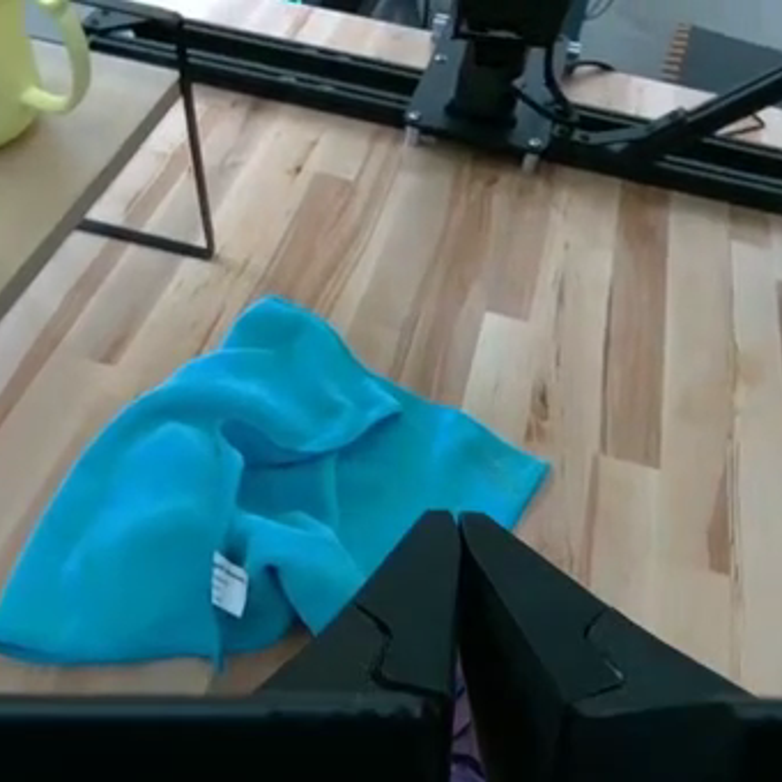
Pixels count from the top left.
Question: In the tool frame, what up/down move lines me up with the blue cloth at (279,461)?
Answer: down 11.1 centimetres

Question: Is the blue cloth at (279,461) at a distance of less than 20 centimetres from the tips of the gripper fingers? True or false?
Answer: false

